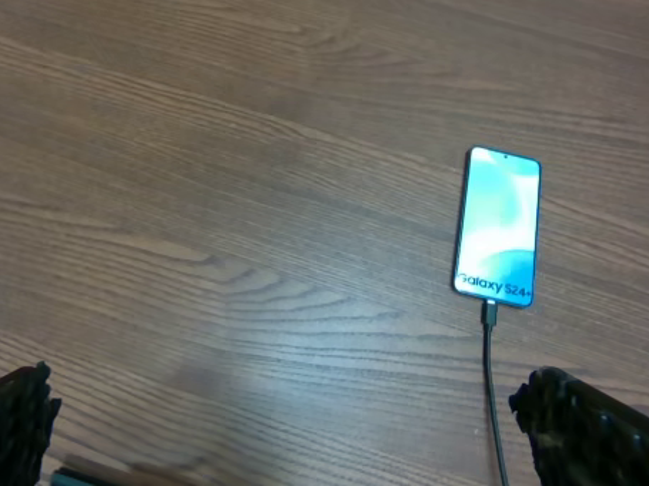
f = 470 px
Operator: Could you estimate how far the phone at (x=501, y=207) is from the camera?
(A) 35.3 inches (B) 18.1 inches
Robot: (B)
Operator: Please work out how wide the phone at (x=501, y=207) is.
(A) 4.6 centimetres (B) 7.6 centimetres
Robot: (B)
